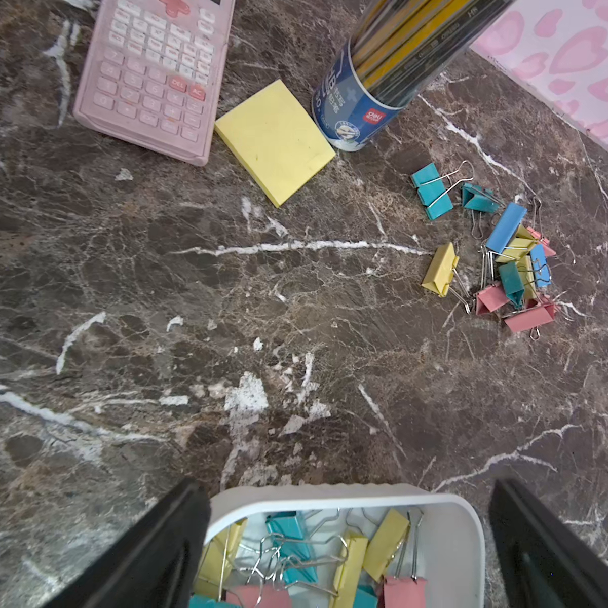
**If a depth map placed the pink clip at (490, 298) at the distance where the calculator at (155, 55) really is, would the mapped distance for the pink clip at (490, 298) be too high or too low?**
too low

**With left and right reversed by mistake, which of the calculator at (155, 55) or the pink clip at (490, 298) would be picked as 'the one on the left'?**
the pink clip

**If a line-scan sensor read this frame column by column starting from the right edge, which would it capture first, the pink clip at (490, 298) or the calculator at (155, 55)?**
the pink clip

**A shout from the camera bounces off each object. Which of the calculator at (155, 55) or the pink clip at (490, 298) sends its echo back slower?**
the pink clip

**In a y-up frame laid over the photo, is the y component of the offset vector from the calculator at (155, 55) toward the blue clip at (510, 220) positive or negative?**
negative

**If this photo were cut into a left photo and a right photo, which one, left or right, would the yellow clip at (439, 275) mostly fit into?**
right

